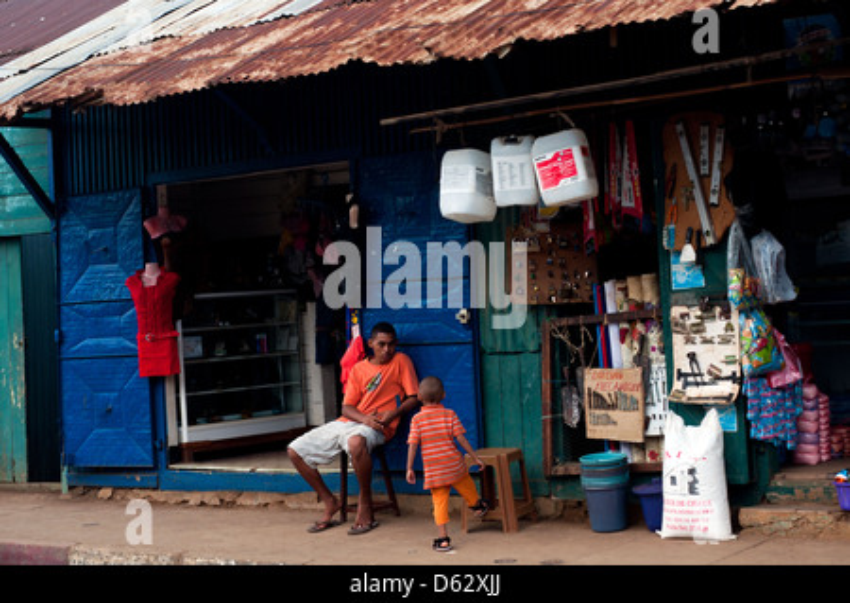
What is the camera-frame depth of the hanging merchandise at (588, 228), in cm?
861.7
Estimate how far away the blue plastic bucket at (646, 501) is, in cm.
803.9
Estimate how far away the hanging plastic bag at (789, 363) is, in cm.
792.2
